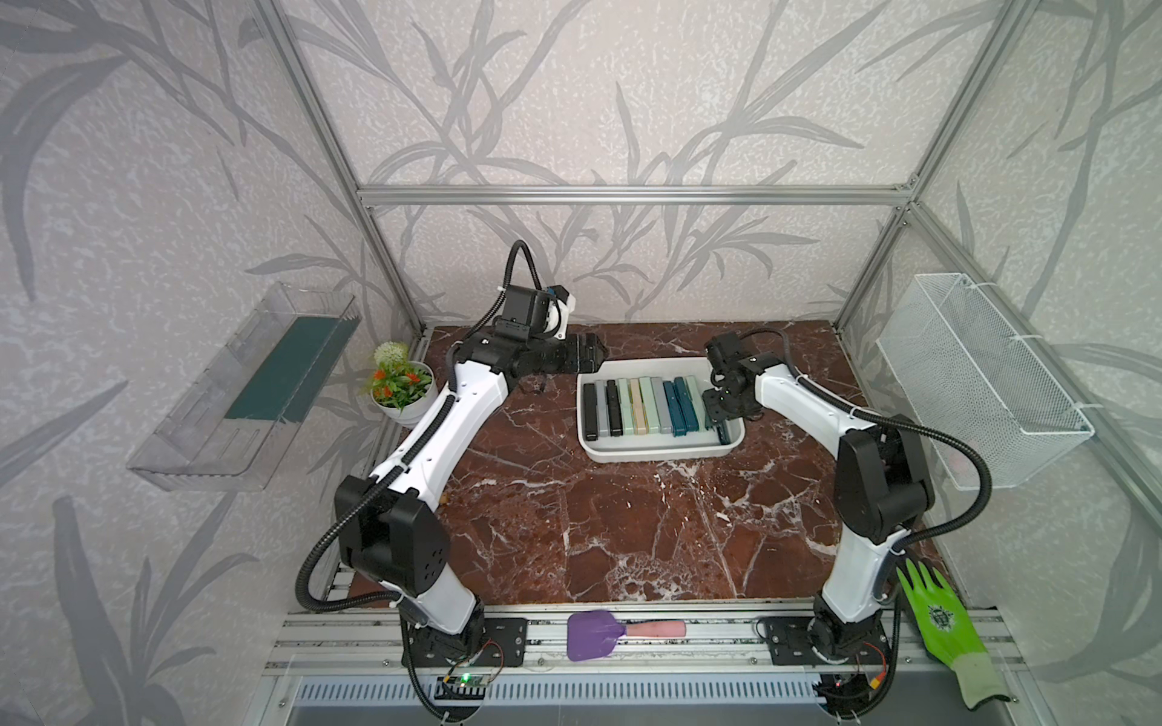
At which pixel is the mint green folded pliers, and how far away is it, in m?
(627, 418), 0.999 m
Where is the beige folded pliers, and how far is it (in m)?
(640, 425), 0.991 m
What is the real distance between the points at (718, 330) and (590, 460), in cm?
52.5
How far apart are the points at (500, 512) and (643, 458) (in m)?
0.312
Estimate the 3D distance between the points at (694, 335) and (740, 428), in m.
0.347
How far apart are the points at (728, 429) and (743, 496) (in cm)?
15.2
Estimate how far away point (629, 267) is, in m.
1.131
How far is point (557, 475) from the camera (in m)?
0.952
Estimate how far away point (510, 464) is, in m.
0.965
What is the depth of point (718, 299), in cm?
121.8
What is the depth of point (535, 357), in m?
0.663
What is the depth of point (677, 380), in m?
1.075
